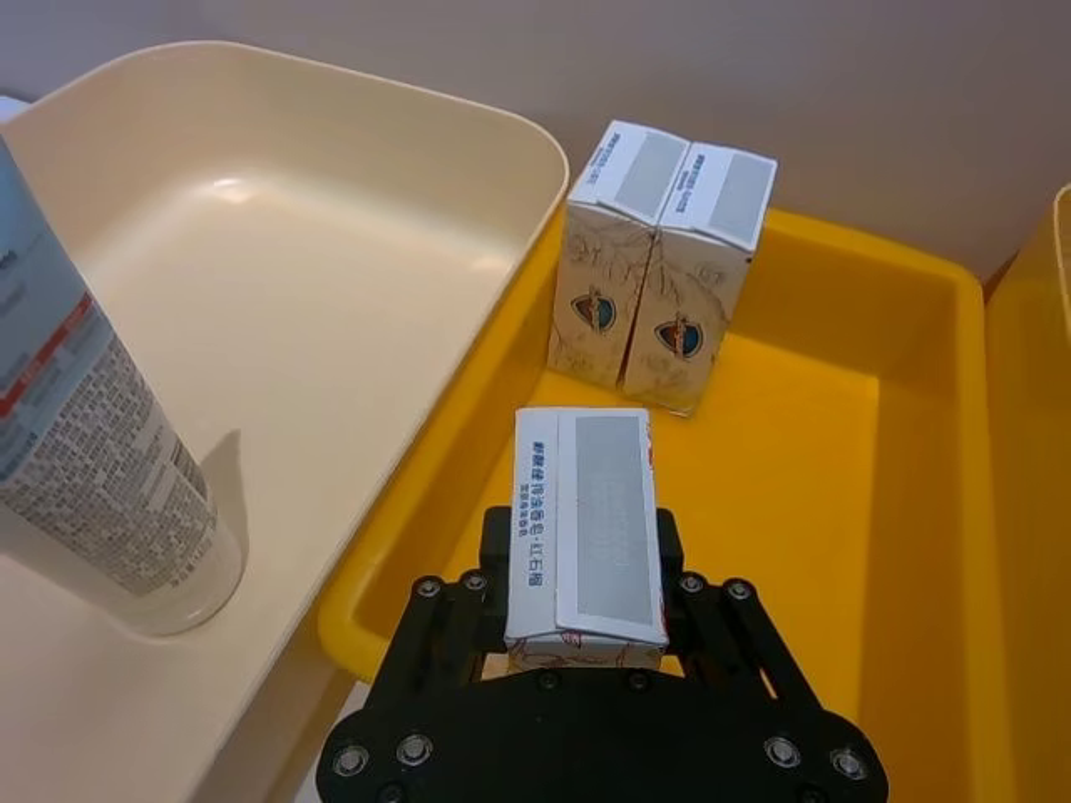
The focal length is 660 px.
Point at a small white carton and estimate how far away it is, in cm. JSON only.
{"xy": [586, 572], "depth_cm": 14.6}
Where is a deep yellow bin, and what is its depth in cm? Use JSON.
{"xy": [824, 477], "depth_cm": 29.2}
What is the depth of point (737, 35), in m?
0.257
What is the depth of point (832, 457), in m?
0.299
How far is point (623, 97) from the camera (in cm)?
29.4
